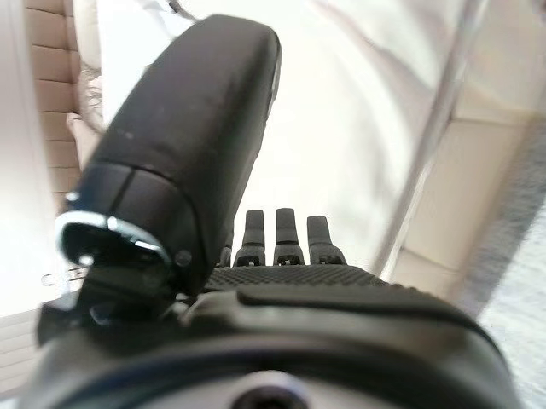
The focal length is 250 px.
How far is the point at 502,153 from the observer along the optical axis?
0.387 meters

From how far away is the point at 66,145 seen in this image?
5.057ft

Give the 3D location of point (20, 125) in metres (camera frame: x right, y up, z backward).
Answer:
(-1.211, 0.397, -1.362)

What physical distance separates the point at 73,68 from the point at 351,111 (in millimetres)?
1743

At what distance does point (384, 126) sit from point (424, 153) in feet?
0.254

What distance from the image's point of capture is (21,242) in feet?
4.799

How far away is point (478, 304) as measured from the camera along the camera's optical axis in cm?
66.2

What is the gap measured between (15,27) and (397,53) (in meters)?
1.754

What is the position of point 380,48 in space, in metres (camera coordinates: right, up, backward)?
(0.152, 0.180, -0.308)

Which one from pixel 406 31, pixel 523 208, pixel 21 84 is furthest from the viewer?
pixel 21 84

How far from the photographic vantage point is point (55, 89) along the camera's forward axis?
1442 millimetres

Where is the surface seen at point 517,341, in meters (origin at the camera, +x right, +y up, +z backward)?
(0.639, -0.338, -0.607)

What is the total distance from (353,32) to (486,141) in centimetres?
27.0

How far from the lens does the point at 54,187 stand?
153.7 centimetres

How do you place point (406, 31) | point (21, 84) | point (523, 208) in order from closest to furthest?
1. point (406, 31)
2. point (523, 208)
3. point (21, 84)

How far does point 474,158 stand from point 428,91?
0.164 meters

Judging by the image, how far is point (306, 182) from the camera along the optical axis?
1.311ft

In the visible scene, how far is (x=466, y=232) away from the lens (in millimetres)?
443

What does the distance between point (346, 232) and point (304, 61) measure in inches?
10.09

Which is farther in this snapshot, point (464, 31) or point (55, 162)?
point (55, 162)

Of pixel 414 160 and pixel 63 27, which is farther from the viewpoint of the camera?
pixel 63 27

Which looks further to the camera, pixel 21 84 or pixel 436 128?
pixel 21 84

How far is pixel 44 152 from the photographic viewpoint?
1.468 meters
